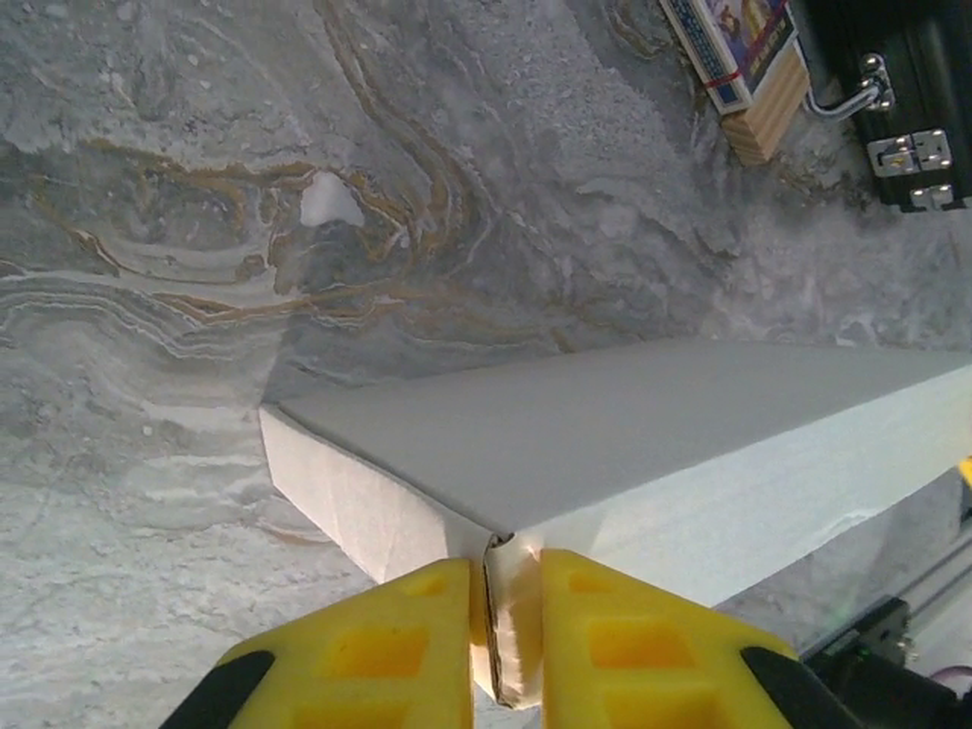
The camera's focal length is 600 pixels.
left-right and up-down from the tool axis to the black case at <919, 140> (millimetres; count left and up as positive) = -244, 42
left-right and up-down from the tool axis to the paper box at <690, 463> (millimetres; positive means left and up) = -37, 5
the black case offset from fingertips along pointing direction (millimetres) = 301
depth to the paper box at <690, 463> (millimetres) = 115
